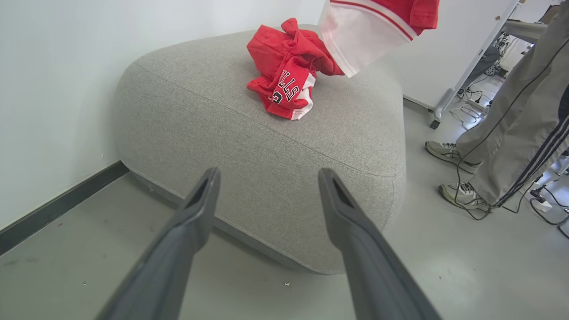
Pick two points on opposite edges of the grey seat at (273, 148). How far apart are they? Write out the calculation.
True size ≈ 53.8 cm
Opposite edges: (113, 104), (405, 185)
Apparent size = √((405 − 113)² + (185 − 104)²) = 303 px
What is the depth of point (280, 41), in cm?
37.7
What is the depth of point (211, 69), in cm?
42.8
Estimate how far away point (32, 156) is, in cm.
39.9
